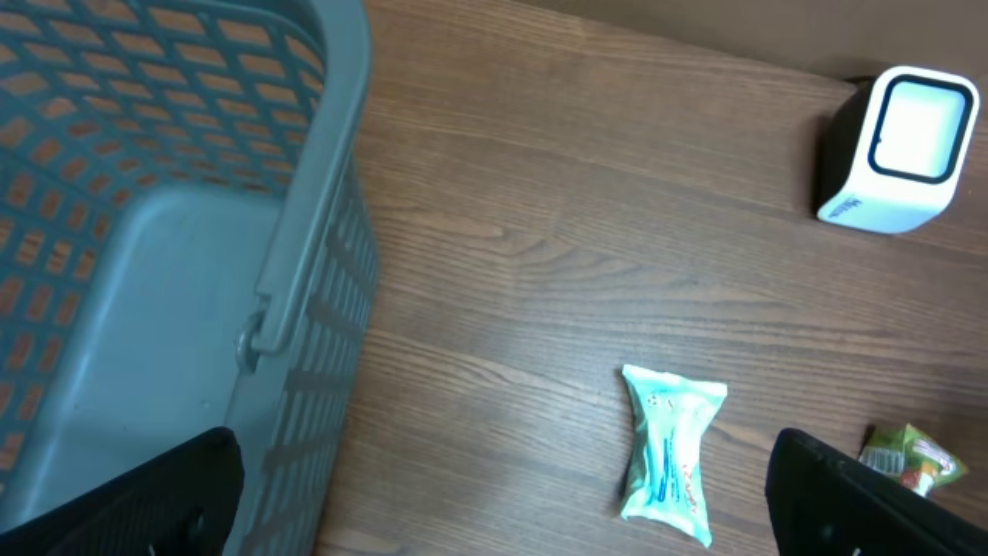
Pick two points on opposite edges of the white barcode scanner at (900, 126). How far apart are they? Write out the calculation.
Real size ~ 14.0 cm
Edges: (874, 230), (915, 69)
Size in pixels = sqrt((915 - 874)**2 + (230 - 69)**2) = 166 px
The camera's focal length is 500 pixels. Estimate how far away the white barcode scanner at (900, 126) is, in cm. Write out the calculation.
Distance = focal length * real size / size in pixels = 500 * 14.0 / 166 = 42.2 cm
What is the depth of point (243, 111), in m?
0.336
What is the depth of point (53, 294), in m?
0.393
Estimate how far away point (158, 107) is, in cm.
33.9
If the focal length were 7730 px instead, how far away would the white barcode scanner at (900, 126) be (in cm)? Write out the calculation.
Distance = focal length * real size / size in pixels = 7730 * 14.0 / 166 = 651.9 cm
